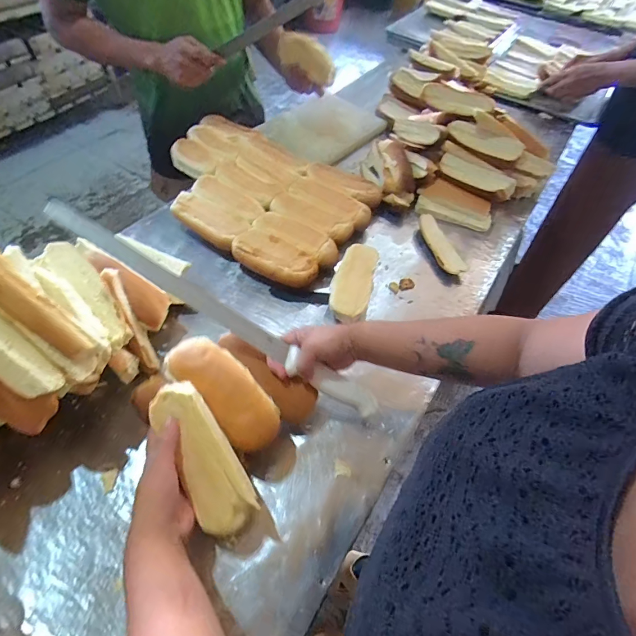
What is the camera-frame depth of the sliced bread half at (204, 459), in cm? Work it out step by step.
Edges: (165, 385), (239, 532)
Actual size across the line of sight ≈ 17.3 cm
Apparent size = √((239 - 165)² + (532 - 385)²) = 165 px
Focal length ≈ 380 px
Depth = focal length × actual size / apparent size = 380 × 17.3 / 165 = 39.8 cm
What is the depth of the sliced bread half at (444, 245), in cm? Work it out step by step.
Edges: (419, 216), (460, 276)
Actual size across the line of sight ≈ 13.9 cm
Apparent size = √((460 - 419)² + (276 - 216)²) = 73 px
Depth = focal length × actual size / apparent size = 380 × 13.9 / 73 = 72.4 cm
